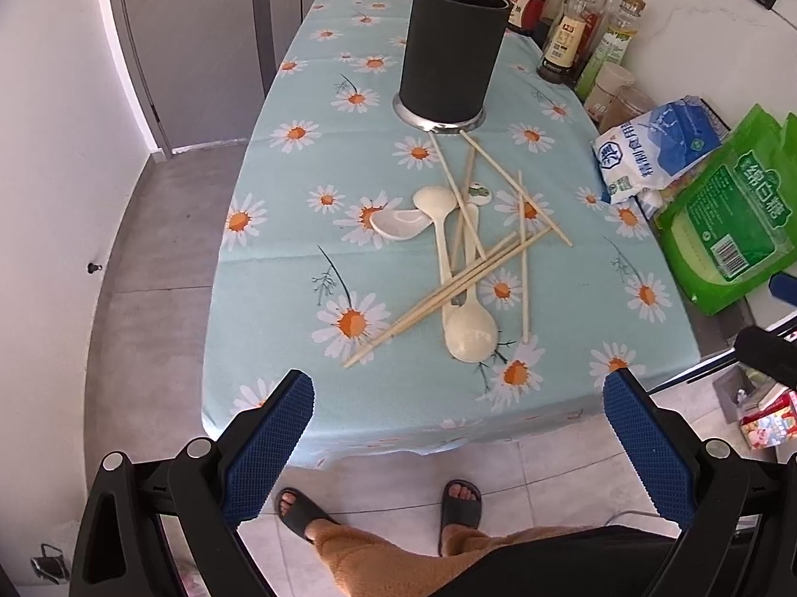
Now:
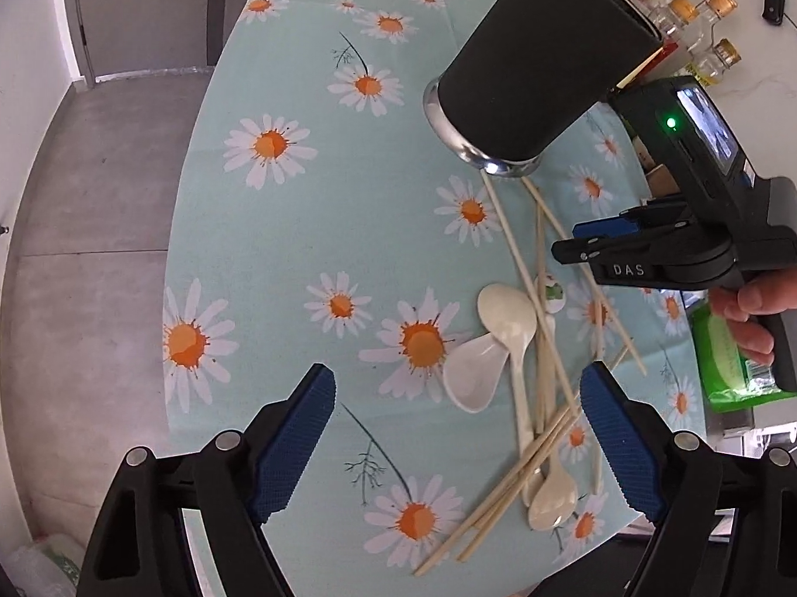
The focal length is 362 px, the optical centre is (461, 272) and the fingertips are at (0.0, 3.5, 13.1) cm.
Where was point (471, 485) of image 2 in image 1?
[398, 305]
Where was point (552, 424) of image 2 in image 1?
[468, 268]
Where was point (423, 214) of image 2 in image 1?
[384, 156]
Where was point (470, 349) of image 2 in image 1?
[401, 215]
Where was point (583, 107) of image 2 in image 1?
[486, 80]
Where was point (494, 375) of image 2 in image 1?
[419, 229]
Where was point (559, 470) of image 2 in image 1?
[476, 305]
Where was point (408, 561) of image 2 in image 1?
[340, 354]
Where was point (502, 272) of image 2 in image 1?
[436, 181]
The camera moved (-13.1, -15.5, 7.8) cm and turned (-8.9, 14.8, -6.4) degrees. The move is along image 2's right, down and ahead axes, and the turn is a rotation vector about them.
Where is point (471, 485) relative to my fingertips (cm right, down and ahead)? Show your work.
In image 1: (398, 305)
Lens distortion: too large to triangulate
Depth by eye ≈ 19.0 cm
Right of the camera ≈ 0.5 cm
Down from the camera ≈ 12.7 cm
Offset = (right, down, depth) - fingertips = (0.5, 12.7, 19.0) - (0.0, 3.5, 13.1) = (0.5, 9.2, 5.9) cm
Would closing now pinch that exact spot? no
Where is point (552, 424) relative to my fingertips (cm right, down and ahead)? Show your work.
In image 1: (468, 268)
Lens distortion: small
With the camera's turn undone = (468, 268) rotated by (8.9, -14.8, 6.4) degrees = (376, 205)
Shift in y = 205 - 424 = -219 px
Pixels from centre = 205 - 272 = -67 px
Depth = (focal length × move down - pixels from centre × move ahead) / shift = (362 × (-15.5) - (-67) × 7.8) / (-219) = (-5611 - (-522.6)) / (-219) = -5088.4 / (-219) = 23.2 cm
Right of the camera ≈ 6.3 cm
Down from the camera ≈ 10.6 cm
Offset = (right, down, depth) - fingertips = (6.3, 10.6, 23.2) - (0.0, 3.5, 13.1) = (6.3, 7.1, 10.1) cm
Would closing now pinch that exact spot? no
